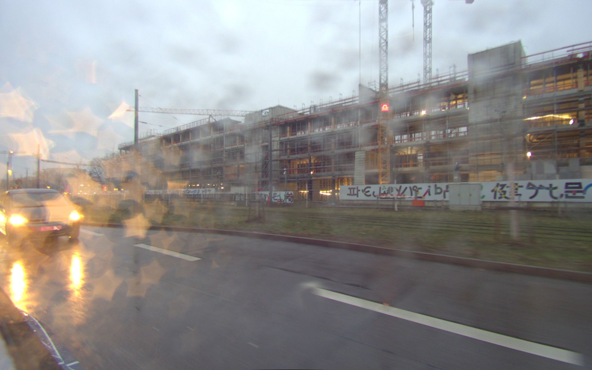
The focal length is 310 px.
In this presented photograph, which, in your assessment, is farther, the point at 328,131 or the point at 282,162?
the point at 282,162

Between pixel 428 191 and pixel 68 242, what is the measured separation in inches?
1419

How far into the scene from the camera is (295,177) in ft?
197

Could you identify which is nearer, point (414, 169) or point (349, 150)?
point (414, 169)

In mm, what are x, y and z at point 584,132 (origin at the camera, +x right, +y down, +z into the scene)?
(31453, -5346, 33000)

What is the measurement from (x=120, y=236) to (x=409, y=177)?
50664mm

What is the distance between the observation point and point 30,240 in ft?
29.6

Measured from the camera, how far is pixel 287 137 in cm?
6204

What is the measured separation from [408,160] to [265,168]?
116ft

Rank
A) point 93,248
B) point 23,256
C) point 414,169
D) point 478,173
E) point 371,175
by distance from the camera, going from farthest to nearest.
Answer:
point 371,175, point 414,169, point 478,173, point 23,256, point 93,248

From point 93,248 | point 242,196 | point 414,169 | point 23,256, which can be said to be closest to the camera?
point 93,248

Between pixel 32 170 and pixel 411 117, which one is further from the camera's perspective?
pixel 411 117

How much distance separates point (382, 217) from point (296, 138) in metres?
41.0

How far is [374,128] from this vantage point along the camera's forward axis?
160ft

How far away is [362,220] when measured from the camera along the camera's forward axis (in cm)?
1772

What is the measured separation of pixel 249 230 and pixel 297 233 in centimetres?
169

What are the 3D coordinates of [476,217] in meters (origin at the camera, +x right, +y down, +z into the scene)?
(11.35, 2.01, 18.86)

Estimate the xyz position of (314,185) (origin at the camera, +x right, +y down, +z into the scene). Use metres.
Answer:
(4.31, 0.35, 58.82)

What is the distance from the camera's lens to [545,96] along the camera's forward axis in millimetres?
7754

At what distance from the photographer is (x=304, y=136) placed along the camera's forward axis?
59117mm

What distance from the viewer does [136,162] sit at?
81.4 ft

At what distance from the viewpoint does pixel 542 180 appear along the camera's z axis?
29.4 metres

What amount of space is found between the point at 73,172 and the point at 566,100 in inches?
2229
